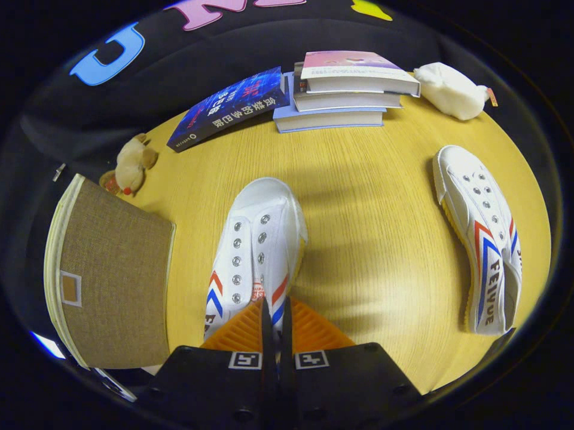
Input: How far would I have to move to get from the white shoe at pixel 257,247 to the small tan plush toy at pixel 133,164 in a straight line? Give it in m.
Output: around 0.425 meters
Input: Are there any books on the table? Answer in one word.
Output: Yes
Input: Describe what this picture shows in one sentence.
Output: A gripper with orange fingers reaches toward a white sneaker on a wooden table that also holds another sneaker, some books, plush toys and a brown fabric-covered box.
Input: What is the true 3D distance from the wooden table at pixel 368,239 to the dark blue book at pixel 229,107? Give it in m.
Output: around 0.298 meters
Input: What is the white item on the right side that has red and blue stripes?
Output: It is a sneaker.
